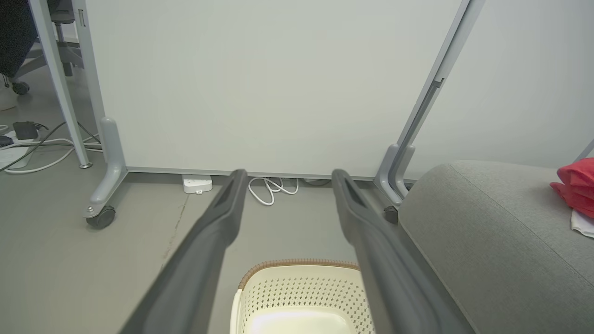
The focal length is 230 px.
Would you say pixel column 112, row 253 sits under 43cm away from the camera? No
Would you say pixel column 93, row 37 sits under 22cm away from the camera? No
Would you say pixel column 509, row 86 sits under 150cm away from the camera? Yes
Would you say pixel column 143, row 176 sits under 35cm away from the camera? No
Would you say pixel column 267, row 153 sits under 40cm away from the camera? No
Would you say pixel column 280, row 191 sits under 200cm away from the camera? Yes
